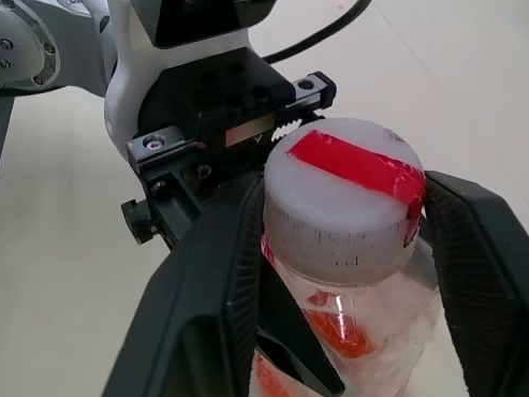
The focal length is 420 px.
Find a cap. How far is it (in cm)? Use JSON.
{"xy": [340, 177], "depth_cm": 9.7}
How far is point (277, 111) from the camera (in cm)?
14.6
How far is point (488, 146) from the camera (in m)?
0.374
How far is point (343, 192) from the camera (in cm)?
9.3
